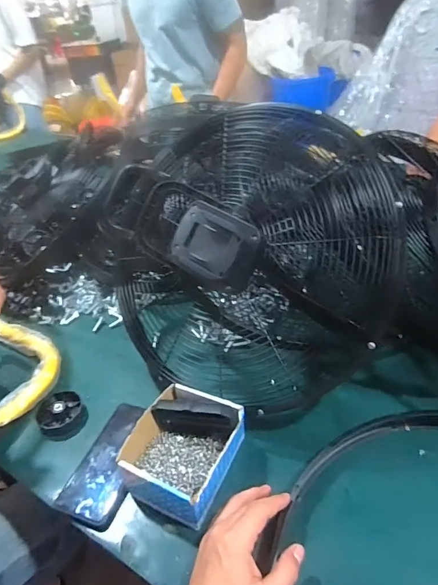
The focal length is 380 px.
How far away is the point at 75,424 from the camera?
22.82 inches

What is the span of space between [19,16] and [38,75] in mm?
288

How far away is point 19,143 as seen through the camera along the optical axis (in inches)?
84.02

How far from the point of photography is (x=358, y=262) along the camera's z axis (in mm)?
518

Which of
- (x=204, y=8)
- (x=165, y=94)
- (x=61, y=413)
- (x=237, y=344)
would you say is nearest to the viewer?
(x=61, y=413)

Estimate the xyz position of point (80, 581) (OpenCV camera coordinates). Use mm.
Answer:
(-367, 763, 1021)

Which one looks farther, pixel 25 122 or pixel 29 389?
pixel 25 122

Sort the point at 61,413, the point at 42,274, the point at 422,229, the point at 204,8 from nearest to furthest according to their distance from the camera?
the point at 422,229 < the point at 61,413 < the point at 42,274 < the point at 204,8

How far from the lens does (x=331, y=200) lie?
1.837ft

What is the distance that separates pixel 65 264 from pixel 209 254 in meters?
0.51

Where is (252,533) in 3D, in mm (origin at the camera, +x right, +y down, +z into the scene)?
(33, 237, 381)

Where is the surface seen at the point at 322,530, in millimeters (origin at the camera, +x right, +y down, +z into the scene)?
(117, 270, 439)

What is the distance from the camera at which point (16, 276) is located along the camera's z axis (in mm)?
845

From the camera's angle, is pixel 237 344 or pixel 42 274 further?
pixel 42 274

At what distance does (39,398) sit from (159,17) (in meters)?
1.40

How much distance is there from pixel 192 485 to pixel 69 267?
23.00 inches

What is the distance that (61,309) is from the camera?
31.42 inches

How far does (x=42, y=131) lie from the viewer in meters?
2.27

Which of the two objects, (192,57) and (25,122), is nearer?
(192,57)

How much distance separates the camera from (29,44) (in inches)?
81.59

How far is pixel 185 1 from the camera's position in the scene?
52.28 inches

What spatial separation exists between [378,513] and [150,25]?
1.64m

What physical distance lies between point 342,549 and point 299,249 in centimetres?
36.9
